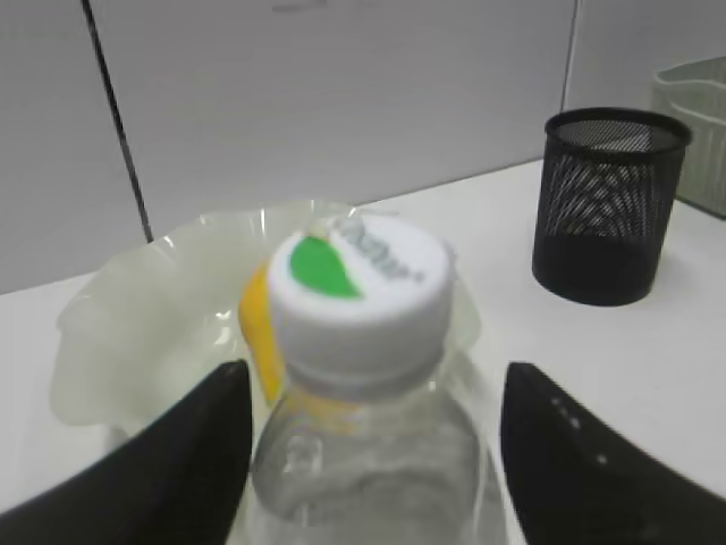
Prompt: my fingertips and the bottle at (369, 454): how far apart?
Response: approximately 2.4 cm

